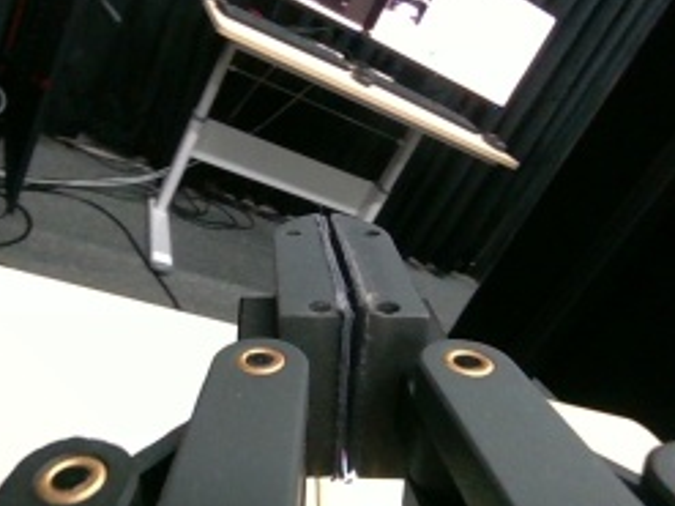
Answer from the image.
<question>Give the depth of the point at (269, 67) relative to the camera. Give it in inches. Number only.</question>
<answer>83.9</answer>
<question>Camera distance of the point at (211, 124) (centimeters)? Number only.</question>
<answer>199.1</answer>
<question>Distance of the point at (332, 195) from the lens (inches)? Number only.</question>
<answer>88.5</answer>
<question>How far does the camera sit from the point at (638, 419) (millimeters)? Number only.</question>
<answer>1699</answer>
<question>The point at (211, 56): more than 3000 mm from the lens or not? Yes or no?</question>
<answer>No.</answer>
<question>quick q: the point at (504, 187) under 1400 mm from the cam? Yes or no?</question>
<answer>No.</answer>
